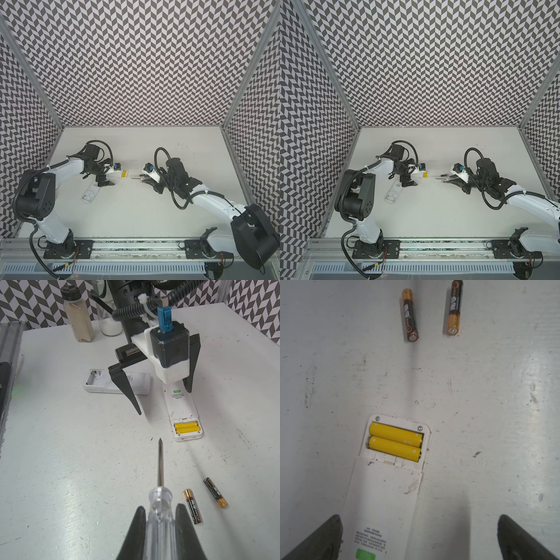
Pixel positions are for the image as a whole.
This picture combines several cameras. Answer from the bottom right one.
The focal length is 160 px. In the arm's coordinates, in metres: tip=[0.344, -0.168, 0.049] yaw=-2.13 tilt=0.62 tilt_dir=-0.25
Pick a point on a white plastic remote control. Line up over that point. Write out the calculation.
White plastic remote control: pixel (384, 498)
Going straight down, the gripper lands at: (424, 505)
Offset right in the image ≈ -0.035 m
Offset up in the image ≈ 0.003 m
Image right, in the arm's axes = (cos(yaw), sin(yaw)) = (cos(-2.13), sin(-2.13)) = (-0.531, -0.848)
Image up, in the arm's axes = (-sin(yaw), cos(yaw)) = (0.848, -0.531)
Move = offset right × image right + offset up × image up = -0.035 × (-0.531, -0.848) + 0.003 × (0.848, -0.531) = (0.021, 0.028) m
New position = tip + move = (0.344, -0.168) + (0.021, 0.028) = (0.365, -0.140) m
Distance to move = √(0.021² + 0.028²) = 0.035 m
Lined up to begin with (within 0.02 m)? 0.035 ≥ 0.02, so no
